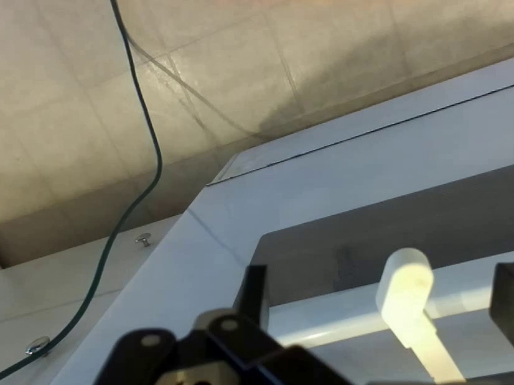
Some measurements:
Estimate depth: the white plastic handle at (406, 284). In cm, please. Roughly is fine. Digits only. 18
